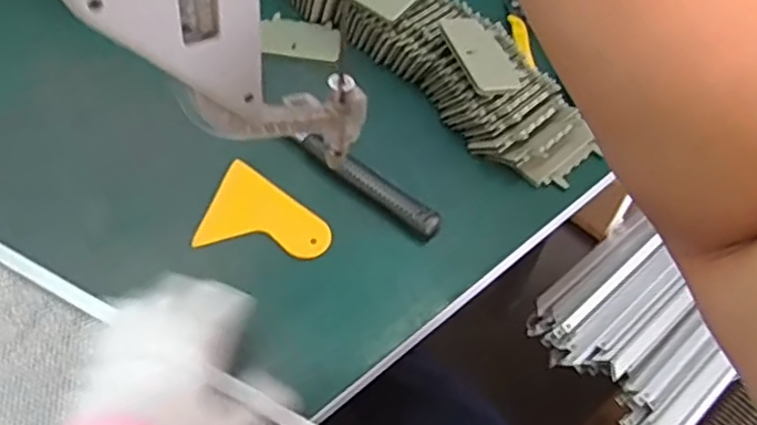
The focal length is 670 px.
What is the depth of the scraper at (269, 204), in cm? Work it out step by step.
Endpoints: (213, 195), (326, 252)
True span ≈ 10.0 cm
Span in pixels = √((326 − 213)² + (252 − 195)²) = 127 px
Depth = focal length × true span ÷ span in pixels = 670 × 10.0 ÷ 127 = 52.8 cm
